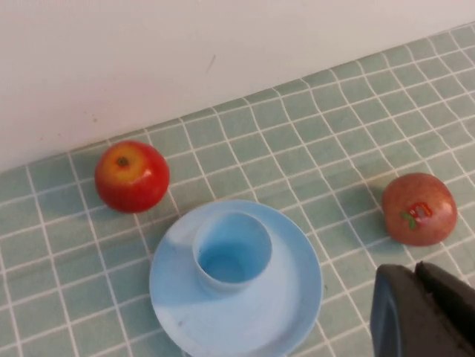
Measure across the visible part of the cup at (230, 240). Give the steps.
Real size ≈ 8.0 cm
Opposite edges: (224, 213), (241, 289)
Size in pixels = √((241 − 224)² + (289 − 213)²) = 78 px
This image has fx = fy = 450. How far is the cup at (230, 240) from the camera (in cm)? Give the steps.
Depth = focal length × real size / size in pixels = 450 × 8.0 / 78 = 46.2 cm
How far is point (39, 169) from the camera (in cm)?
55.2
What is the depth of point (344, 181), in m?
0.59
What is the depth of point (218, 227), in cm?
48.3
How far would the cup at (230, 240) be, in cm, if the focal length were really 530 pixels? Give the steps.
Depth = focal length × real size / size in pixels = 530 × 8.0 / 78 = 54.4 cm
